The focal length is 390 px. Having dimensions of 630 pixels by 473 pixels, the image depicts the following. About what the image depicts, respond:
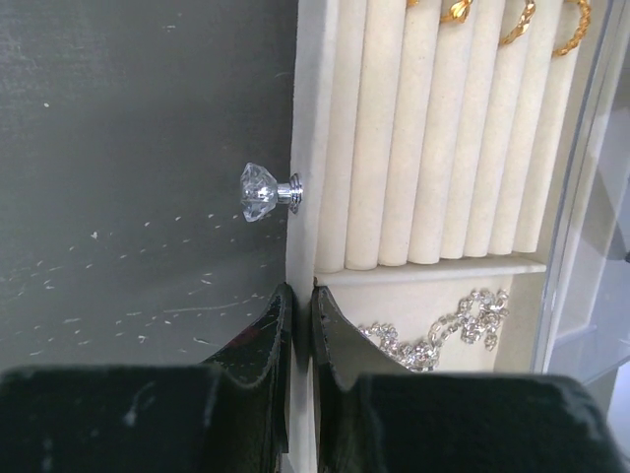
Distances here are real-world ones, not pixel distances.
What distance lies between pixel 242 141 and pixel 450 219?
11.0 centimetres

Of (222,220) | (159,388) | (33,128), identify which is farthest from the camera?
(222,220)

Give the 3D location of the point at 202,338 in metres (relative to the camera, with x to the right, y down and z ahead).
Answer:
(-0.061, 0.054, 0.210)

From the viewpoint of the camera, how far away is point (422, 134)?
0.173 metres

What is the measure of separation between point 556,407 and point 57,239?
18.5cm

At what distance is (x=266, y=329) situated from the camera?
9.8 centimetres

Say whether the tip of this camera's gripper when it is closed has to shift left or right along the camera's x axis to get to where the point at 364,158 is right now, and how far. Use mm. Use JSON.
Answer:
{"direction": "right", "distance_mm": 26}

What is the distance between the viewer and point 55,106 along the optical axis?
15.1 cm

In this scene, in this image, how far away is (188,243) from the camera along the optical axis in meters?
0.192

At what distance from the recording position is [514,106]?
6.98 inches

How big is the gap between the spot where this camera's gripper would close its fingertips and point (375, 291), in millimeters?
53

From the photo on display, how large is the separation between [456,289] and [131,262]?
163 millimetres

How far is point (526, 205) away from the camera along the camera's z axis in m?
0.193

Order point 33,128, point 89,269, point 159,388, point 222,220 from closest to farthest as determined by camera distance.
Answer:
point 159,388, point 33,128, point 89,269, point 222,220

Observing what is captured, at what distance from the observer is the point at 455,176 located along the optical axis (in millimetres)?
184

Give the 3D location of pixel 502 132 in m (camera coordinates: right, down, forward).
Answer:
(0.088, -0.050, 0.180)

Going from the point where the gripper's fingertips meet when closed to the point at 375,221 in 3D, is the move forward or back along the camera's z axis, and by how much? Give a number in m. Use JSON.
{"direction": "forward", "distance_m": 0.030}

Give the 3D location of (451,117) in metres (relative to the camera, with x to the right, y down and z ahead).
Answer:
(0.061, -0.055, 0.172)

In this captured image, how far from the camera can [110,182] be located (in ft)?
0.549

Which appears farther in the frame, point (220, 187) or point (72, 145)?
point (220, 187)

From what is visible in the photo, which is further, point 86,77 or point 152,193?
point 152,193

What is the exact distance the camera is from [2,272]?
15.6 cm

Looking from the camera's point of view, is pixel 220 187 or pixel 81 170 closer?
pixel 81 170

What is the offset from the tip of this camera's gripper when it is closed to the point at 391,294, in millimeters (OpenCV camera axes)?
(42, 7, 44)

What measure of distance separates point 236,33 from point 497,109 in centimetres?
12.6

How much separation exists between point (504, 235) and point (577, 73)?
80 mm

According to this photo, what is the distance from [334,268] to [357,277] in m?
0.012
